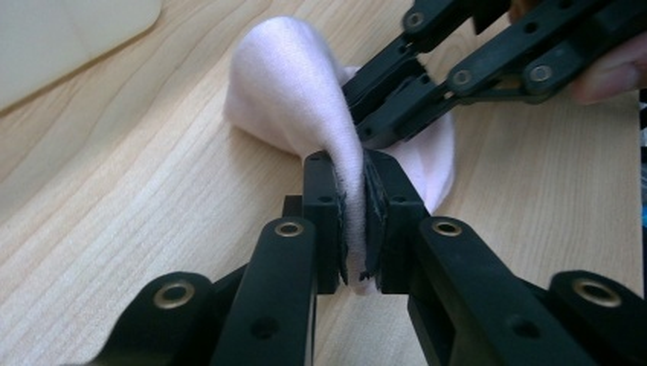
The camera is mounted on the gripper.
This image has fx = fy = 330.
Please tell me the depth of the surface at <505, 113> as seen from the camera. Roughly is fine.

184 millimeters.

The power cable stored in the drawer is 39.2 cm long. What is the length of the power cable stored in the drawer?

39.2 cm

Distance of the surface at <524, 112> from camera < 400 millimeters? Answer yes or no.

Yes.

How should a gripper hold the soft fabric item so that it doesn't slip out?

Pinch a fold firmly between both fingertips.

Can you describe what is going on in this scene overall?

Two black grippers with jointed metal-pinned fingers are holding a soft, pale pink fabric item above a light wood-grain surface. One gripper reaches in from the bottom and the other from the upper right, where part of a person's hand is also visible. A whitish object sits in the upper left corner.

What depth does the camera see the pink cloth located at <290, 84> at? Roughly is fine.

85 millimeters.

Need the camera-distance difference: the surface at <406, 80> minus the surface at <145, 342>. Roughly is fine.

79 millimeters.

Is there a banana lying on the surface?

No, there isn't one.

